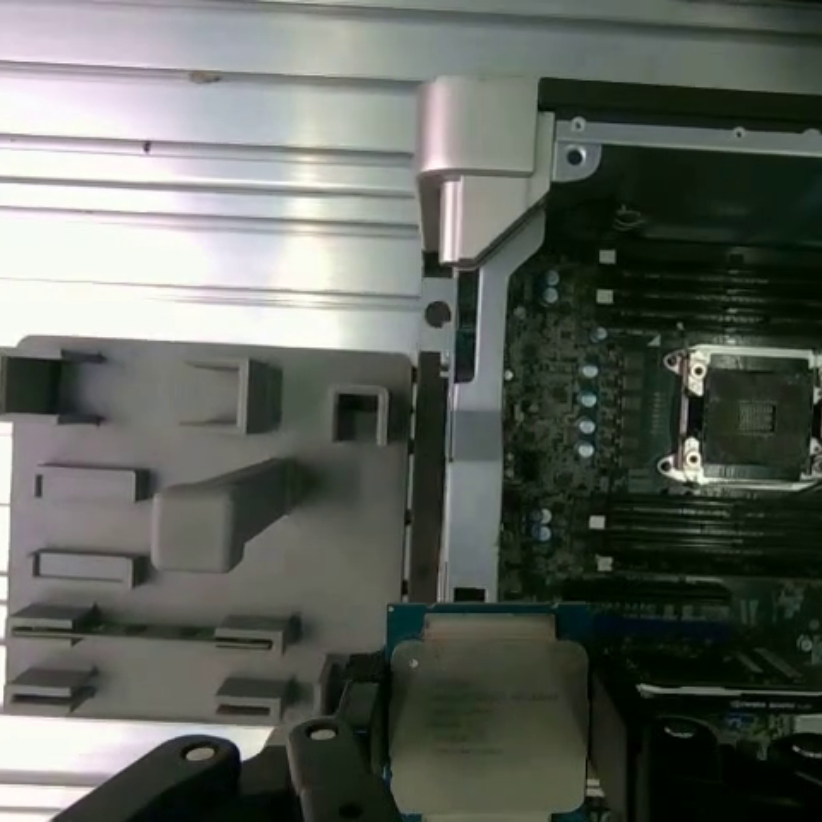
The arm must reach the open motherboard socket, starting from the cpu; which direction across the image is that, left or right?
Right.
In this photo, which edge of the cpu faces toward the open motherboard socket: right or left?
Right.
Suppose the lens is sharp at the distance of the open motherboard socket. Is the cpu blurry from being in front of the focus or behind the focus?
In front of the focus.
Treated as a south-up map, would the open motherboard socket lie to the south of the cpu?
Yes.
If the cpu and the open motherboard socket were towed in a line straight toward the camera, would the open motherboard socket be in front?
No.
